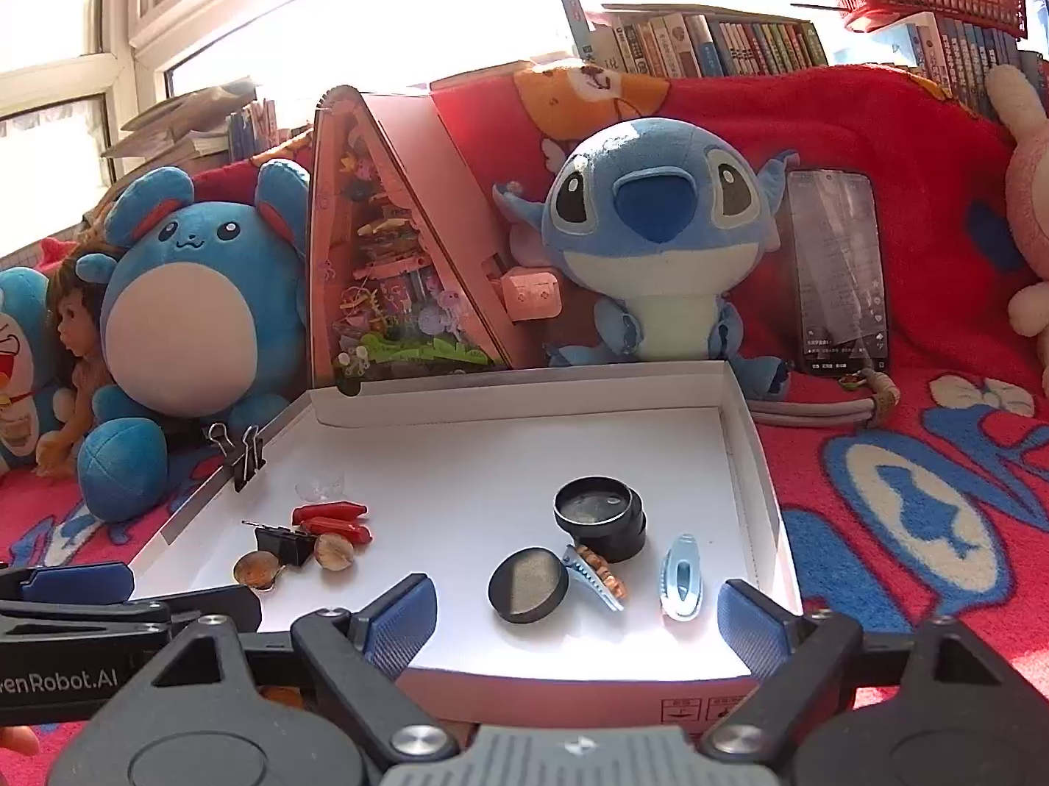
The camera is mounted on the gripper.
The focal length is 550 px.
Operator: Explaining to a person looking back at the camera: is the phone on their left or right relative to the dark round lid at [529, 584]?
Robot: Left.
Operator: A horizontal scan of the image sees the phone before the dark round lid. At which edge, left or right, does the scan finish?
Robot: Left.
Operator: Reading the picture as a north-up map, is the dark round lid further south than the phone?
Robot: Yes.
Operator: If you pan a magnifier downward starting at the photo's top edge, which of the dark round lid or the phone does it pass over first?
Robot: The phone.
